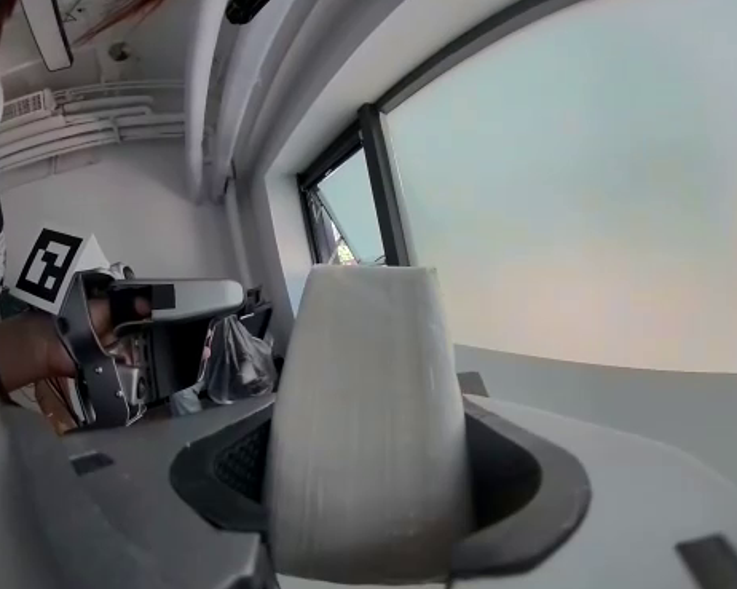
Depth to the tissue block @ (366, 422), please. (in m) 0.071
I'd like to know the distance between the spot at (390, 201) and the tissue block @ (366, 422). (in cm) 109.5
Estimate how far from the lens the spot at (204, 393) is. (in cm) 137.1
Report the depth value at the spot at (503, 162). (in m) 0.680
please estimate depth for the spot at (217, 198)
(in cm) 217.4
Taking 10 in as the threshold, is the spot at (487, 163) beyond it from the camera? Yes.
